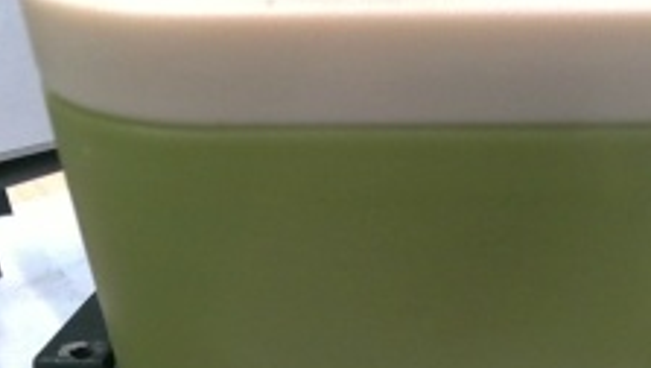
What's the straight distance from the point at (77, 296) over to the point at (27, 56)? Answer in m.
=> 1.61 m.
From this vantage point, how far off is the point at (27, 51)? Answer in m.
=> 1.91 m.
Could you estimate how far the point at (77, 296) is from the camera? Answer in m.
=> 0.53 m.
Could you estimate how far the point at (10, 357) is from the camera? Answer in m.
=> 0.46 m.
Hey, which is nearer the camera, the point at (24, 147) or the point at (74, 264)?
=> The point at (74, 264).
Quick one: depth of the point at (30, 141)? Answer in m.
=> 2.03 m.
